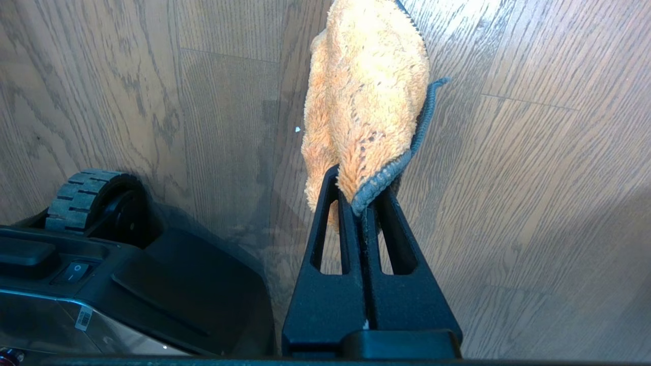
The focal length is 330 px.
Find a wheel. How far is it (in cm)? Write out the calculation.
Position in the image: (93, 187)
Endpoints: (74, 174), (100, 217)
Size in the image = √((100 - 74)² + (217 - 174)²) = 50 px
Physical size ≈ 6.5 cm
Distance from the camera = focal length × physical size / size in the image = 330 × 6.5 / 50 = 42.9 cm
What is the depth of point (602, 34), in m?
0.371
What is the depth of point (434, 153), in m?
0.452
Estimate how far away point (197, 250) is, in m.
0.500
